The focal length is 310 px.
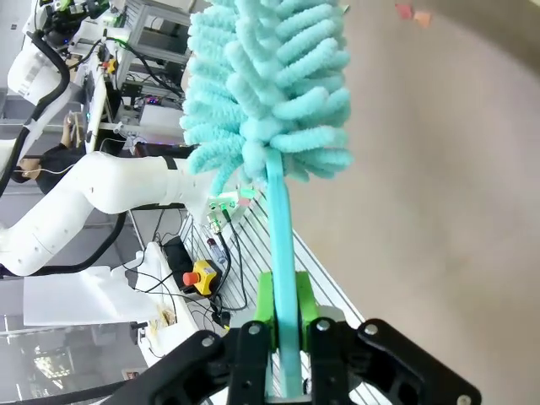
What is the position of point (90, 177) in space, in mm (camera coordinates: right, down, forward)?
(-342, -60, 507)

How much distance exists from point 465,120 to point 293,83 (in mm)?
251

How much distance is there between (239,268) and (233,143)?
2.211 feet

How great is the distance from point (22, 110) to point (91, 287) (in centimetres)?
504.9

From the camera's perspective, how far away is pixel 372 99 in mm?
370

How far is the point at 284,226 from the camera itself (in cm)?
13.6

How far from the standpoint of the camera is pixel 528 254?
23.7 cm

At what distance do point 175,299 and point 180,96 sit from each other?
166.2 centimetres

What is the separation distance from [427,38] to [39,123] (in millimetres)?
760

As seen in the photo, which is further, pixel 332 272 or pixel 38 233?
pixel 38 233

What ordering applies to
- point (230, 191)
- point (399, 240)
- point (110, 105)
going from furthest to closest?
point (110, 105)
point (230, 191)
point (399, 240)

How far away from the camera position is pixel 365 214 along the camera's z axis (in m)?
0.388

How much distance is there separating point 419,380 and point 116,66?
2135 millimetres

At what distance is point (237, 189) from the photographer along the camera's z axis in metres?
0.766

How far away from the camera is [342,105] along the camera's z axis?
0.501 feet

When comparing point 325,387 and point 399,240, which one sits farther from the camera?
point 399,240

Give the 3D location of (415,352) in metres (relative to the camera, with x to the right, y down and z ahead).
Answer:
(0.055, 0.054, 0.096)

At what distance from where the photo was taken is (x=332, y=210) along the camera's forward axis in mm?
425

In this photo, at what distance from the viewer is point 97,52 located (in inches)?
79.38

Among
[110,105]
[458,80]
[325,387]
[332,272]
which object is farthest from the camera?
[110,105]

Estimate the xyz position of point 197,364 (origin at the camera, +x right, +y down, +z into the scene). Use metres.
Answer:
(-0.027, 0.058, 0.101)

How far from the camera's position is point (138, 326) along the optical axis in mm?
1066
